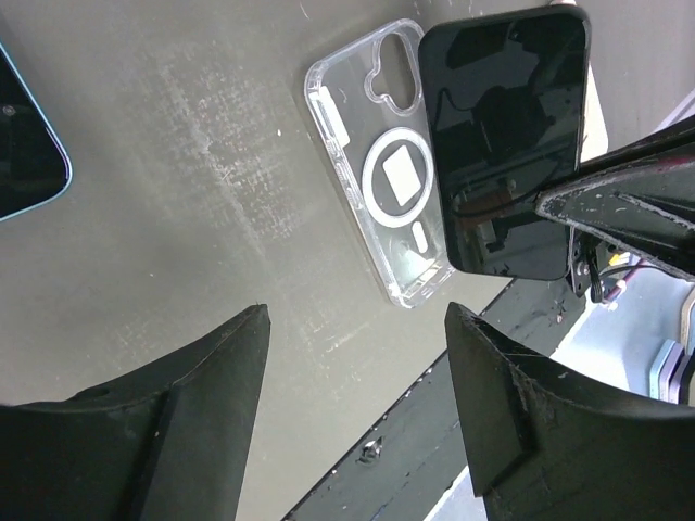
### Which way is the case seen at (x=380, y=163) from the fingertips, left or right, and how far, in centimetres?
1.3 centimetres to the right

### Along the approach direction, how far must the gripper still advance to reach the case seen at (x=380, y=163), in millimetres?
109 millimetres

